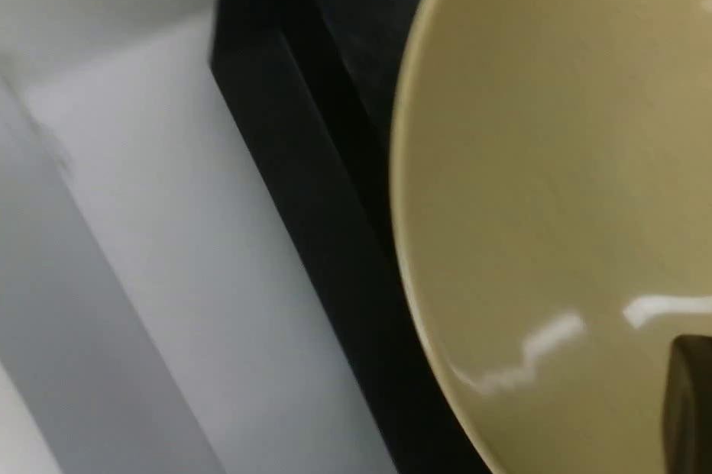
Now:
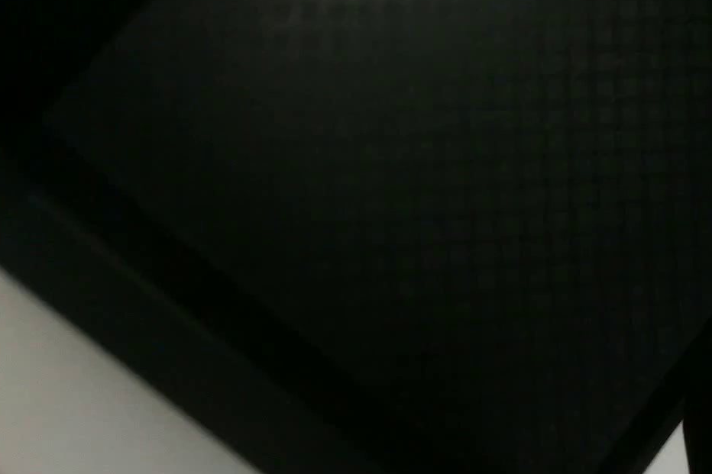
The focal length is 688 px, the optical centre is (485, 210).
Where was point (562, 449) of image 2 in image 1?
out of view
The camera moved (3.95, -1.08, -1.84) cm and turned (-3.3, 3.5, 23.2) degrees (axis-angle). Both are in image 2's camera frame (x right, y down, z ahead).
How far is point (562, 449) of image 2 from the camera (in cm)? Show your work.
Same point in image 1: out of view, so can't triangulate
Depth by eye ≈ 28.8 cm
